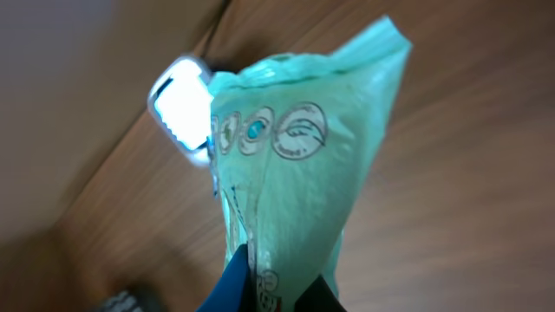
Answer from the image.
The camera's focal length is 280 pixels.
How far is the spot at pixel [504, 174] from me, looking through this camera?

24.4 centimetres

Camera-to-spot at pixel [295, 202] range?

7.3 centimetres

What's the z-distance of the spot at pixel [231, 266] from the camera?

7.4 centimetres

Check if the spot at pixel [123, 211] is closer to camera than the spot at pixel [313, 249].

no

Is the spot at pixel [372, 252] out past 20 centimetres from the camera?

yes

